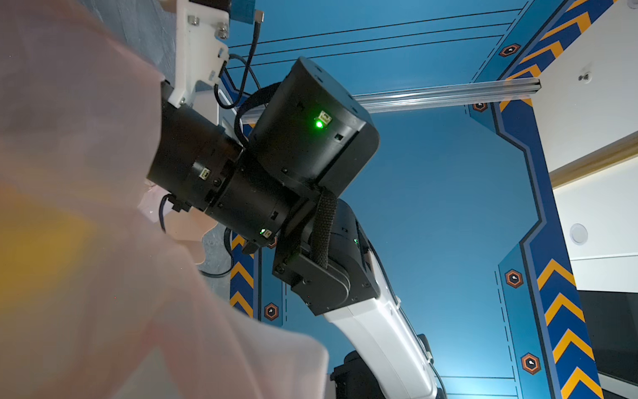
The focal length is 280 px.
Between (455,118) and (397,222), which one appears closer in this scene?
(397,222)

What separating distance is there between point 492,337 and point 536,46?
2.373ft

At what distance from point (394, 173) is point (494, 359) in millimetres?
532

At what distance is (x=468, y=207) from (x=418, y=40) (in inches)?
18.17

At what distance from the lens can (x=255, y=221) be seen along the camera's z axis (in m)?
0.20

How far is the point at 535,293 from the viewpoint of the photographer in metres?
0.83

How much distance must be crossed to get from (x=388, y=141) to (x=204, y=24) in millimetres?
825

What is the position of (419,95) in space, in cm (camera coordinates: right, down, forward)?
(31.2, -30.9, 93.9)

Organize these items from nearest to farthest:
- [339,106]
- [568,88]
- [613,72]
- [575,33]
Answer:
[339,106] → [575,33] → [613,72] → [568,88]

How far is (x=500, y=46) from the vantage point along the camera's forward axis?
0.80 m

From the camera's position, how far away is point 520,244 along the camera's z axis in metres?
0.86

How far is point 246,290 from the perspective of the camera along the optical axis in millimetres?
839

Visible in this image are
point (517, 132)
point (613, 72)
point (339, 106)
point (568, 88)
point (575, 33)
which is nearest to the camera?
point (339, 106)

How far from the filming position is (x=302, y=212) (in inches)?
7.83

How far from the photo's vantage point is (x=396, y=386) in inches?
11.91

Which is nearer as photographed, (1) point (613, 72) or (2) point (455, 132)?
(2) point (455, 132)

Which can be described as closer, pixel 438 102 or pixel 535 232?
pixel 535 232

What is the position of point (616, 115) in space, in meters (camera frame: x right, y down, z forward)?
(1.724, -0.460, 1.866)

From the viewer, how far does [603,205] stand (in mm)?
1975

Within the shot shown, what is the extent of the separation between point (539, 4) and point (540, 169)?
42.2 cm

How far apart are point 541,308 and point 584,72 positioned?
1.95 meters

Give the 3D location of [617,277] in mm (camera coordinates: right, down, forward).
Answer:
(1779, 443, 1922)

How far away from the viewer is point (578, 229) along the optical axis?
2155mm
